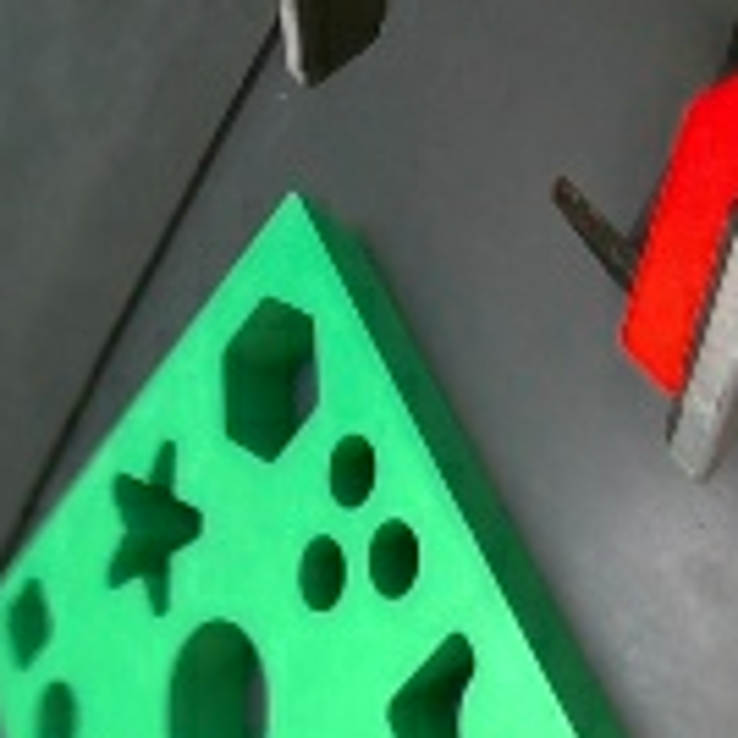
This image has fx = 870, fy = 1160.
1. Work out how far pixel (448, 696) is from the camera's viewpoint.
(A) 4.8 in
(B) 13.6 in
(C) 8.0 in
(B)
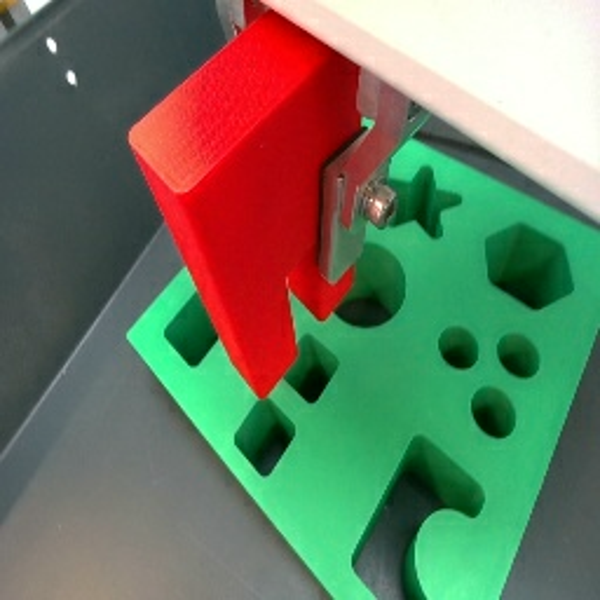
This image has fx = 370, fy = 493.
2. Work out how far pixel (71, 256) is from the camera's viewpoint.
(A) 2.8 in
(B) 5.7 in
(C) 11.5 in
(C)
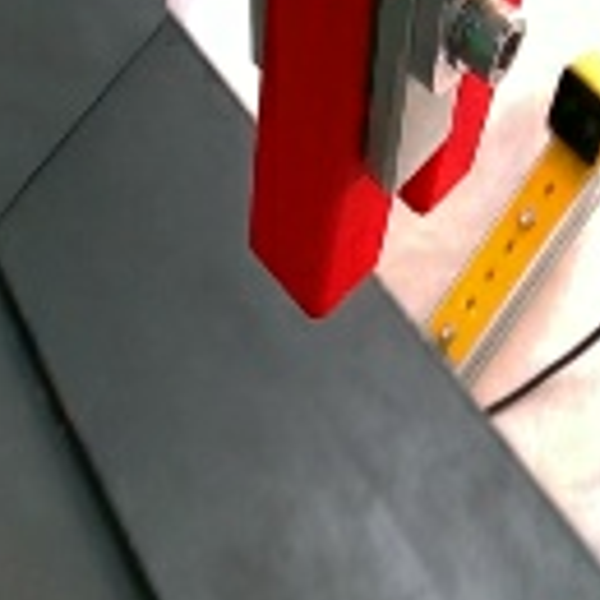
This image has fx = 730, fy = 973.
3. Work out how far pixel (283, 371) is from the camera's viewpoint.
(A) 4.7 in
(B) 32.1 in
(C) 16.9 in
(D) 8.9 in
(C)
